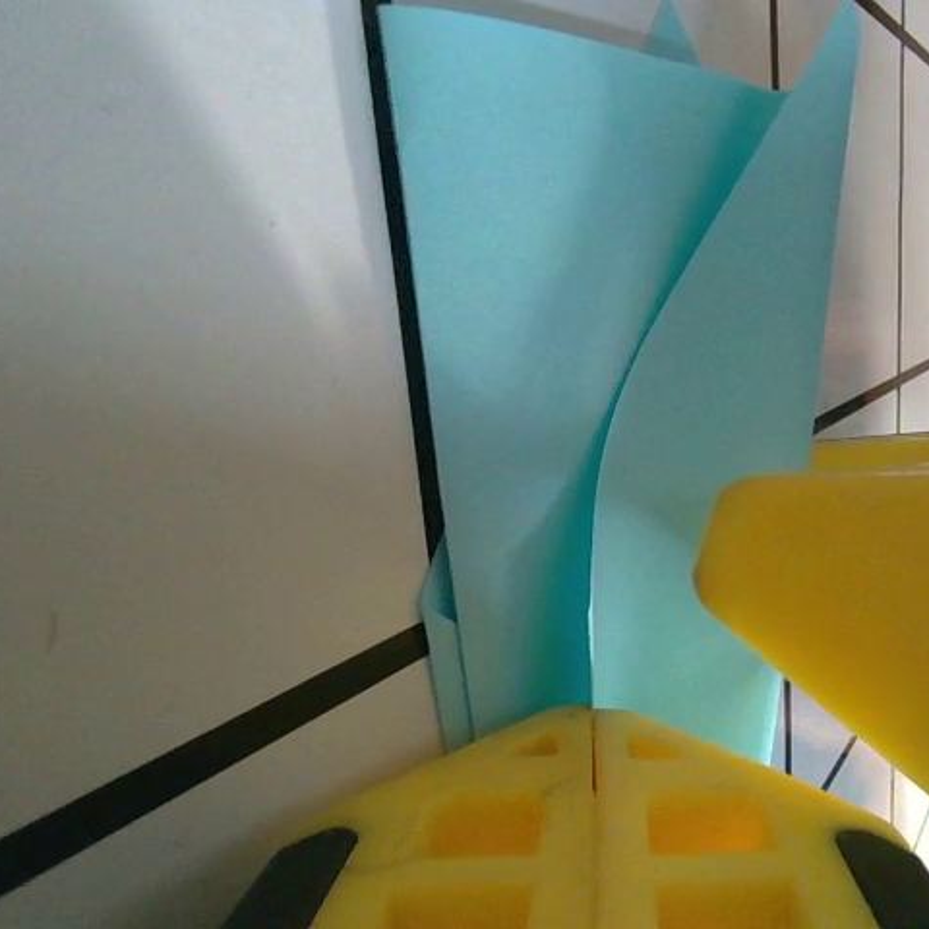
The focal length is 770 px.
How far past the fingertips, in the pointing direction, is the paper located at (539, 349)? 0.018 m
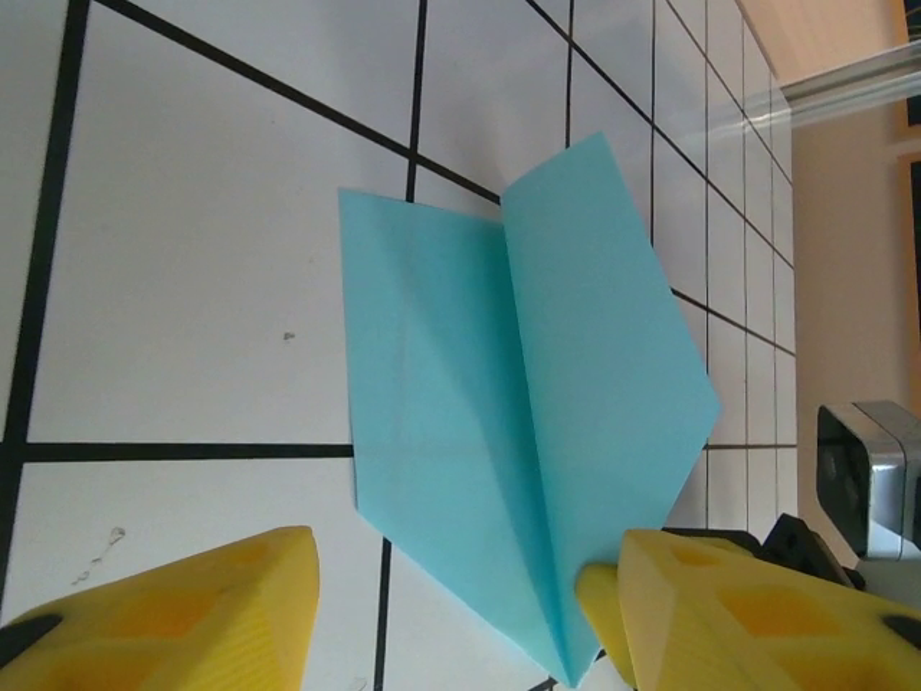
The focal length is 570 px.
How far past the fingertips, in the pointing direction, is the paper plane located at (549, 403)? 0.112 m
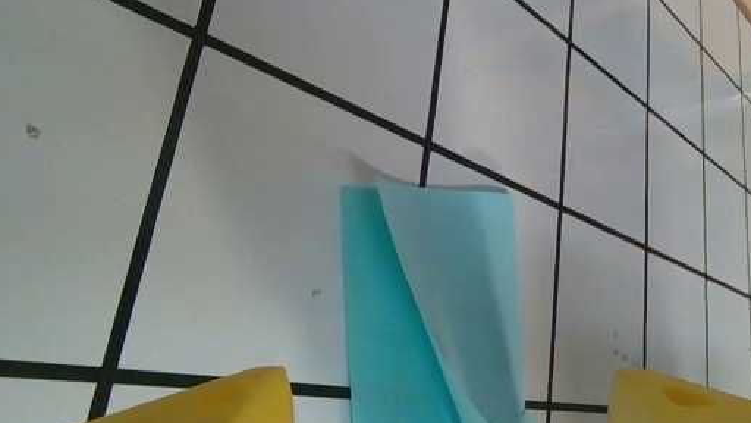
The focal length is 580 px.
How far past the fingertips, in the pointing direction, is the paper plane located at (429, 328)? 0.112 m
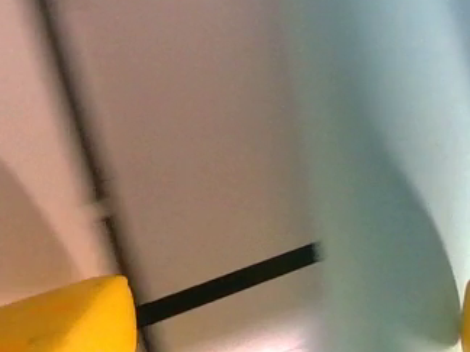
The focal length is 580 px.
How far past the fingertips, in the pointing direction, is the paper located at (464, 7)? 0.042 m
